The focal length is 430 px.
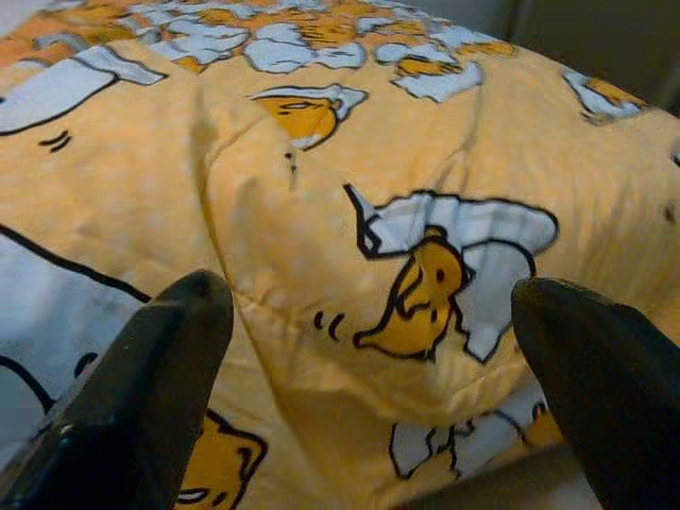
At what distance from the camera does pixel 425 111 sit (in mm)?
490

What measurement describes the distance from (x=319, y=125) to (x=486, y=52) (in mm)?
434

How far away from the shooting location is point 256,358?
312 mm

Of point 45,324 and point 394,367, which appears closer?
point 45,324

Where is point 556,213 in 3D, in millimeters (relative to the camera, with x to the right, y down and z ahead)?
(201, -36, 398)

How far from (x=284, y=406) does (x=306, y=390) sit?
2.1 centimetres

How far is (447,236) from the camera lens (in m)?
0.361

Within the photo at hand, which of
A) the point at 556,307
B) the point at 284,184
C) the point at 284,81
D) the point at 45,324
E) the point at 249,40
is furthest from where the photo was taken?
the point at 249,40

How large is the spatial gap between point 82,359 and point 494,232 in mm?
328

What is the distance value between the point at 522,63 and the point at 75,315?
0.702 meters

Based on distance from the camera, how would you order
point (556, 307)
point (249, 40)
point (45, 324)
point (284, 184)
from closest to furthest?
point (556, 307)
point (45, 324)
point (284, 184)
point (249, 40)

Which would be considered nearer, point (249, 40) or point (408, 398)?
point (408, 398)

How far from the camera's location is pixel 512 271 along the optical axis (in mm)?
380

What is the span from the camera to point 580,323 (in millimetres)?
78

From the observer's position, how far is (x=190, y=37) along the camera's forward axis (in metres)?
0.708

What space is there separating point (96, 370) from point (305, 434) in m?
0.319

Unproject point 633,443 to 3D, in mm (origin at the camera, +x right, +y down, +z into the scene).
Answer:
(45, 29, 66)

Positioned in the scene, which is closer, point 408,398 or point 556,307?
point 556,307

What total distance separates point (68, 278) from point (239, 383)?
13.0cm

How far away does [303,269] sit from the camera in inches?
12.04

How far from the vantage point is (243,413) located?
30.8cm

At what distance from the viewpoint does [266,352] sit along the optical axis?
318 millimetres

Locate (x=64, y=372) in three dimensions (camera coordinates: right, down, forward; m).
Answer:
(-0.173, 0.076, 0.272)
